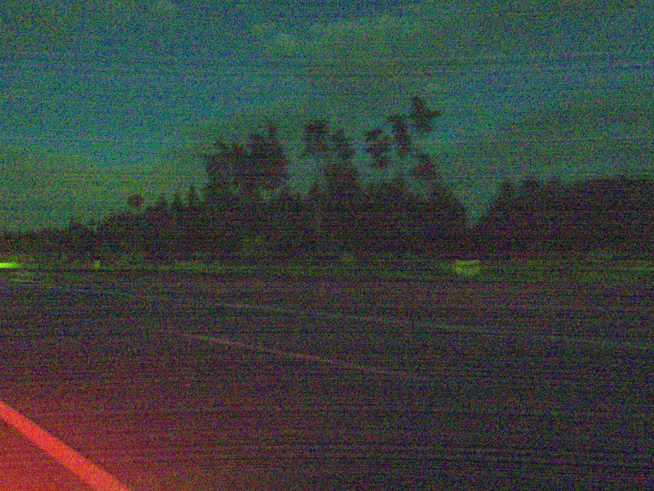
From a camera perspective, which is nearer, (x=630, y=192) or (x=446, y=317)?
(x=446, y=317)

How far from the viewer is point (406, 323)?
969 cm

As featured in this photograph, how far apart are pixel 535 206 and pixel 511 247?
6.27m

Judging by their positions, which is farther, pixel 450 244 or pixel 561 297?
pixel 450 244

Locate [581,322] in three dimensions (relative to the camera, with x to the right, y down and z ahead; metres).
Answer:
(4.75, 1.39, 8.65)

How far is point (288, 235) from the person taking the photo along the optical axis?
77.4m

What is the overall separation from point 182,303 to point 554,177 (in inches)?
3074

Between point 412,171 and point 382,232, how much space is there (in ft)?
45.6

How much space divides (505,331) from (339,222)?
69.0m

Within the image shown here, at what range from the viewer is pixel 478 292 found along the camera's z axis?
10.2m

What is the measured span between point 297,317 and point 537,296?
17.2 ft

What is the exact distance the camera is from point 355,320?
34.0 ft

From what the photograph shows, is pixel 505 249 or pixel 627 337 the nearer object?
pixel 627 337

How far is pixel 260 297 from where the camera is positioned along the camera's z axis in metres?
14.7

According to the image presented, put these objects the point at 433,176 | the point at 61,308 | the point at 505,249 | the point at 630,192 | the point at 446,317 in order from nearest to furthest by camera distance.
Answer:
the point at 446,317
the point at 61,308
the point at 630,192
the point at 505,249
the point at 433,176

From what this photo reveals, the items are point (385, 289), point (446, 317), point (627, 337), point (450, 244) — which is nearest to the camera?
point (627, 337)

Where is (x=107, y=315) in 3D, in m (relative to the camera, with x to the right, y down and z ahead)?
(-5.80, 1.78, 12.20)

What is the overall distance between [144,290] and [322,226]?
2341 inches

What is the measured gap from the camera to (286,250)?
76.4 meters

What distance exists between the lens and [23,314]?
13.0m

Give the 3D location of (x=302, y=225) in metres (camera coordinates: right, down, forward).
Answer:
(-4.07, -3.33, 78.47)

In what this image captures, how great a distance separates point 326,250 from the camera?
69769 millimetres

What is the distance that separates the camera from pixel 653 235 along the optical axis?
41.2 meters
